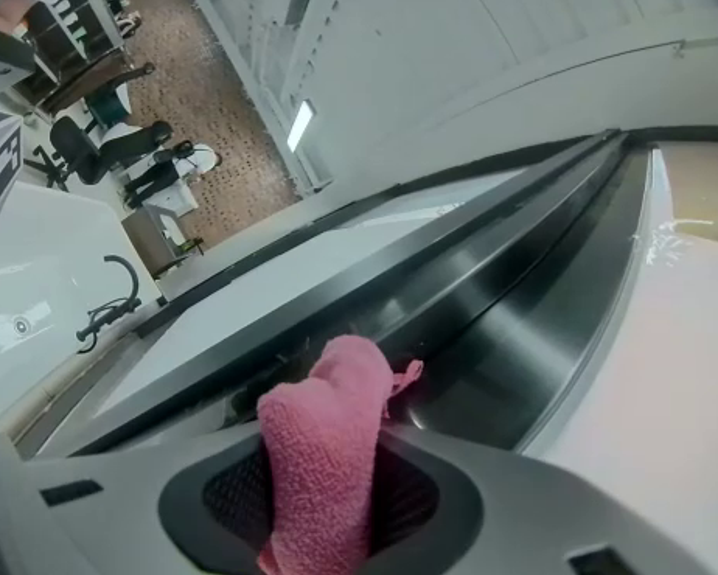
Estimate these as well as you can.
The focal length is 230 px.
Camera distance of point column 535, row 268, in mm? Just the number. 187
Camera distance of point column 448, row 261, in mm? Just the number. 183
Camera distance of point column 215, row 193, in mm? Just the number. 2993
Camera distance of point column 404, row 350, in mm? Just the number. 145
